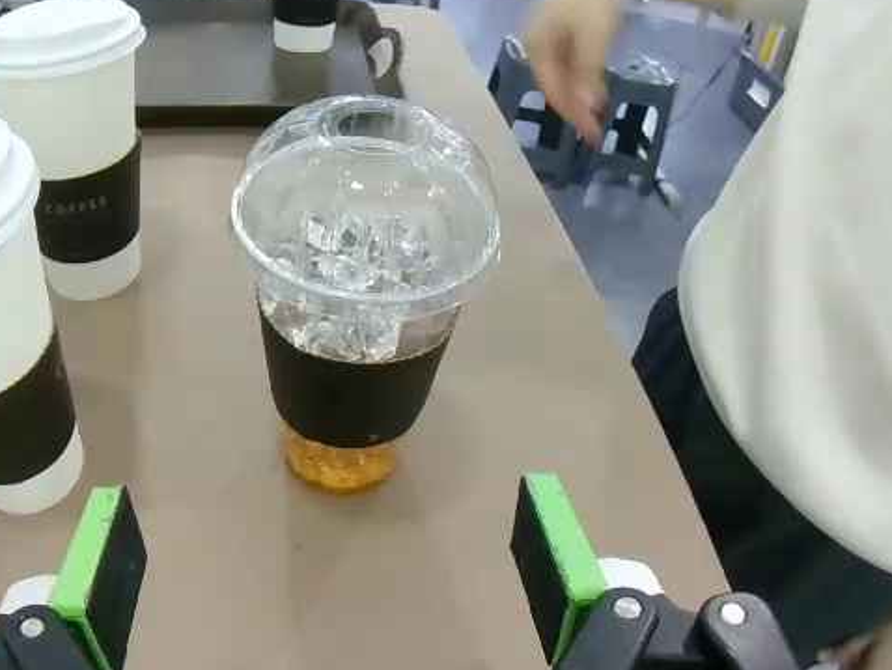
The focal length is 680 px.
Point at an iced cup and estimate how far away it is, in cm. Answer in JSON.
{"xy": [364, 223], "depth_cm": 20.2}
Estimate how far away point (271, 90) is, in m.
0.599
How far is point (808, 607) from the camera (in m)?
0.390
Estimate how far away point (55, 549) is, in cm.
26.1
